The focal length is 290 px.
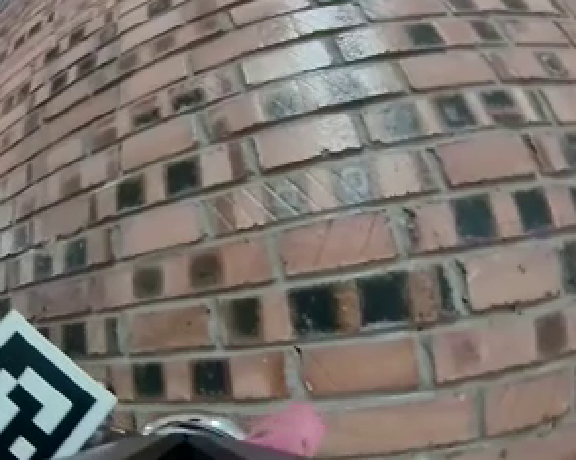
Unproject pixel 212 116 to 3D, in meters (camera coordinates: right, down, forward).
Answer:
(-0.088, -0.147, 0.368)

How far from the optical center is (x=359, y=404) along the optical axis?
264mm

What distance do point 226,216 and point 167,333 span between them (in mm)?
150

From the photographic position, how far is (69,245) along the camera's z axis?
1.126 ft

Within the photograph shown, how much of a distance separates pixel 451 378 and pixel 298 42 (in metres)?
0.42

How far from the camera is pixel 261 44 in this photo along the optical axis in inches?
15.47

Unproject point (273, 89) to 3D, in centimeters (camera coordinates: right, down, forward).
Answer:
(-1.1, -17.4, 36.9)

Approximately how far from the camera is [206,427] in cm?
19.3

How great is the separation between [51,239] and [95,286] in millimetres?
123

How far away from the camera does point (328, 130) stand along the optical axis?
345 millimetres

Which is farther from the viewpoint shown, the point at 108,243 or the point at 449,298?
the point at 108,243

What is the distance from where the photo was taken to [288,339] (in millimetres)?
287

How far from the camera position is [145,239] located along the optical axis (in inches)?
13.06

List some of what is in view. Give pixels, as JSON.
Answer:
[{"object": "cloth", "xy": [290, 429]}]

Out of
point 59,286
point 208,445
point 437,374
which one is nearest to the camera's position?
point 208,445

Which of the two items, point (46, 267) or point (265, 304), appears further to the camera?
point (46, 267)

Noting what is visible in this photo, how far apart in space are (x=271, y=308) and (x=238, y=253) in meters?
0.07

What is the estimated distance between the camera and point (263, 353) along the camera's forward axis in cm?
28.5
